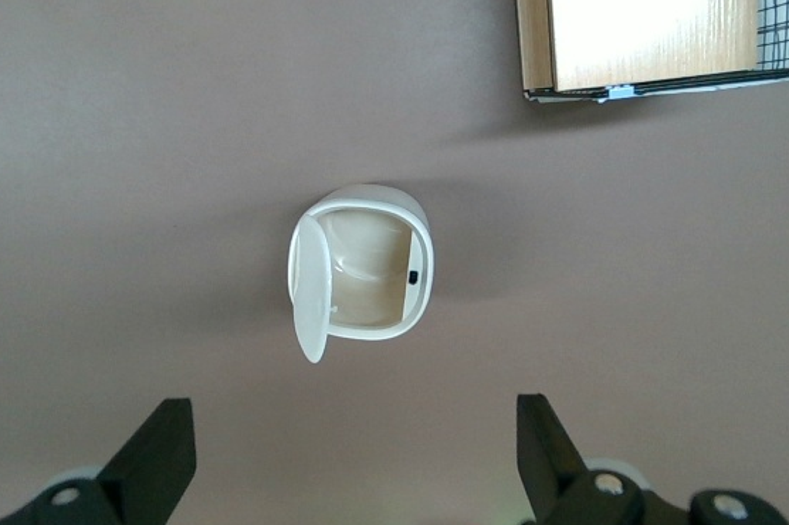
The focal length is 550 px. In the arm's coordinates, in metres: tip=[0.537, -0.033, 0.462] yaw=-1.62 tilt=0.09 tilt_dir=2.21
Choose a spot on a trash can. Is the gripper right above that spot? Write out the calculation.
Trash can: at (362, 244)
Spot straight below the gripper: (418, 171)
Error right in the image ~ -0.059 m
Error up in the image ~ -0.074 m
Image right, in the arm's axes = (cos(yaw), sin(yaw)) = (cos(-1.62), sin(-1.62)) = (-0.049, -0.999)
Image up, in the arm's axes = (-sin(yaw), cos(yaw)) = (0.999, -0.049)
Move = error right * image right + error up * image up = -0.059 * (-0.049, -0.999) + (-0.074) * (0.999, -0.049) = (-0.071, 0.063) m
Target = tip + move = (0.537, -0.033) + (-0.071, 0.063) = (0.466, 0.030) m
Length of the move = sqrt((-0.071)**2 + 0.063**2) = 0.095 m
Lined up (within 0.02 m)? 0.095 >= 0.02, so no
